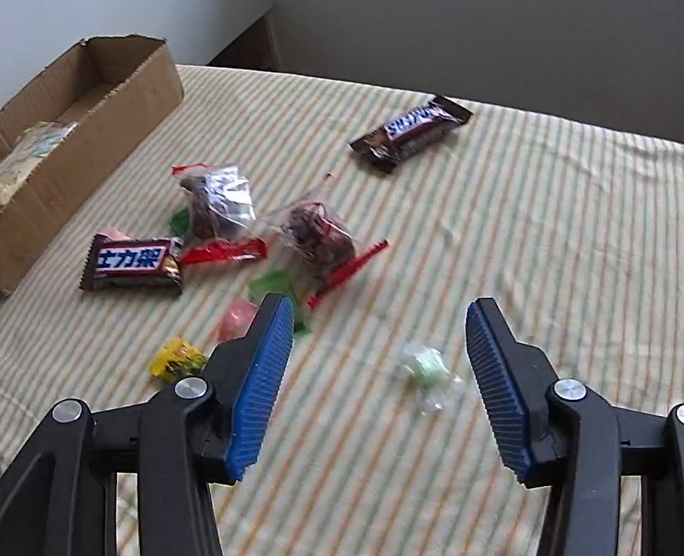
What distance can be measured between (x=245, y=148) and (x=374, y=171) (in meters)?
0.11

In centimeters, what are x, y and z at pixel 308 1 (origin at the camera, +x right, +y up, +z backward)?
(-7.5, 52.5, -70.5)

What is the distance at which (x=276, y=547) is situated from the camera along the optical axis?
0.585 feet

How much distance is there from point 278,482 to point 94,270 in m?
0.18

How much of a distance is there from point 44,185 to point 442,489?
32.6cm

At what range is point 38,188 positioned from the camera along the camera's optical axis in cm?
26.2

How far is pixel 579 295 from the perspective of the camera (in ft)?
0.73

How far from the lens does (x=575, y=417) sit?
2.78 inches

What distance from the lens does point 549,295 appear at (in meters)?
0.23

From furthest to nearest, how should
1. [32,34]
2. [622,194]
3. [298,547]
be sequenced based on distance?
[32,34]
[622,194]
[298,547]

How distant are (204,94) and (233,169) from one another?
14.9cm

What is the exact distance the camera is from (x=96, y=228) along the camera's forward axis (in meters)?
0.30

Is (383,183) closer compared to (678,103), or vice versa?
(383,183)

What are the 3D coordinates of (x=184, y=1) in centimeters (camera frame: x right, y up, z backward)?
(-26.1, 41.8, -54.3)

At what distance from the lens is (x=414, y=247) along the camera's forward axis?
259mm

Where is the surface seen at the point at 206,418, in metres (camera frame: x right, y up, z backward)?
(-0.027, -0.029, -0.080)

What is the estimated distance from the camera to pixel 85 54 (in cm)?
38.3

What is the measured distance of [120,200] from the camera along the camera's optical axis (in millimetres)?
312

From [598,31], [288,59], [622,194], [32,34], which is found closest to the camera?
[622,194]

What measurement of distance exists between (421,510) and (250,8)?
82.6 centimetres

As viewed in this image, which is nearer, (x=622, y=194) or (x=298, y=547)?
(x=298, y=547)

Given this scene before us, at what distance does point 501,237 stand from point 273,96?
0.760 feet

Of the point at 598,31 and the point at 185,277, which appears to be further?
the point at 598,31
